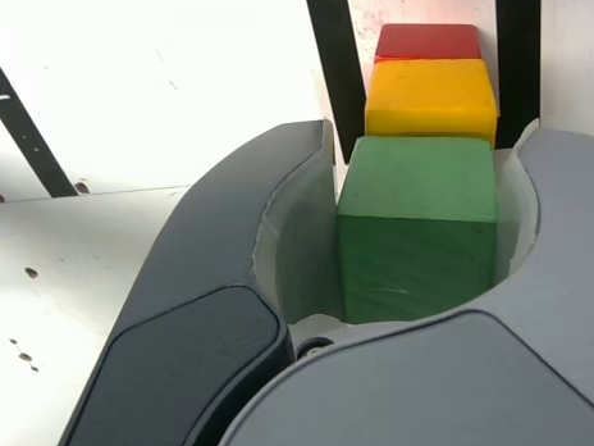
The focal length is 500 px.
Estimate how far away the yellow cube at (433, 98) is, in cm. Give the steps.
Real span ≈ 4.0 cm
Endpoints: (369, 93), (495, 103)
Span in the image = sqrt((495 - 369)^2 + (103 - 93)^2) = 126 px
Depth = focal length * real span / span in the image = 500 * 4.0 / 126 = 15.9 cm
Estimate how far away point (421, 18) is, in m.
0.217
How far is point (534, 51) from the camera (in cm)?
21.8
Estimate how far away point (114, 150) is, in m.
0.282
